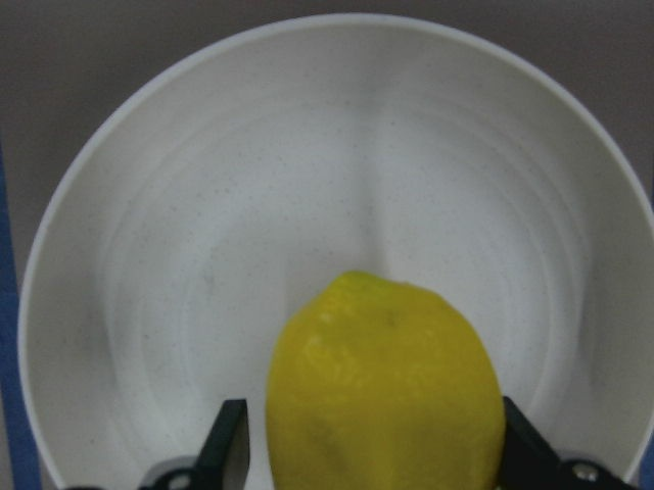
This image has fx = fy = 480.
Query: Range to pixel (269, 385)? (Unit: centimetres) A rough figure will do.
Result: About 13 cm.
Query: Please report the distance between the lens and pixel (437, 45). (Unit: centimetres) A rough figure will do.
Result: About 14 cm.
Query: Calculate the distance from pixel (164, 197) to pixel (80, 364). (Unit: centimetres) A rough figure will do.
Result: About 6 cm.
